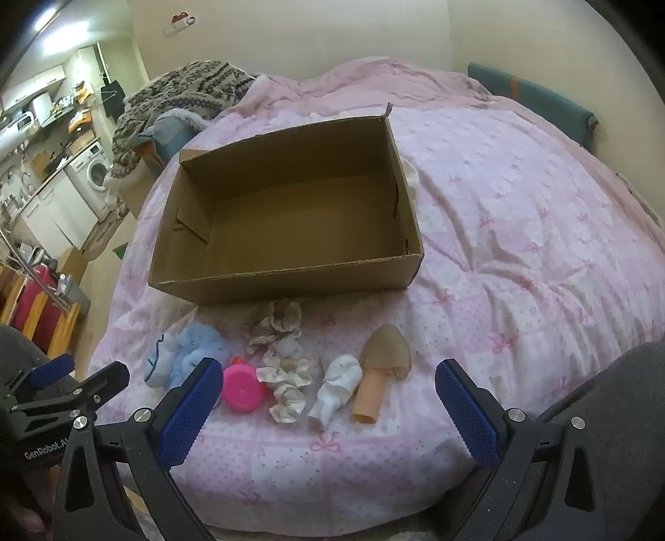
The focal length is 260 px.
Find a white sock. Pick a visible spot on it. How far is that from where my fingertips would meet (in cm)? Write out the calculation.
Where the fingertips would meet: at (332, 359), depth ≈ 12.9 cm
White sock: at (337, 385), depth ≈ 19.4 cm
Ahead = object depth − fingertip depth = 19.4 − 12.9 = 6.5 cm
Right of the fingertips ≈ 0.4 cm
Down from the fingertips ≈ 4.0 cm
Straight-line distance = √(ahead² + right² + down²) = √(6.5² + 0.4² + 4.0²) = 7.6 cm
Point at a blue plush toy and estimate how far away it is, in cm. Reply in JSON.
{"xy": [187, 354], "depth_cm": 21.9}
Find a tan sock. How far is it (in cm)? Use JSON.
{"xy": [385, 366], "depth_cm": 20.6}
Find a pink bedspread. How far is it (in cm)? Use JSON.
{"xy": [520, 229], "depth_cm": 29.3}
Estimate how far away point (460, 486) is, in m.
0.14
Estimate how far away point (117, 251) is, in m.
0.95
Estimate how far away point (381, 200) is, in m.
0.32
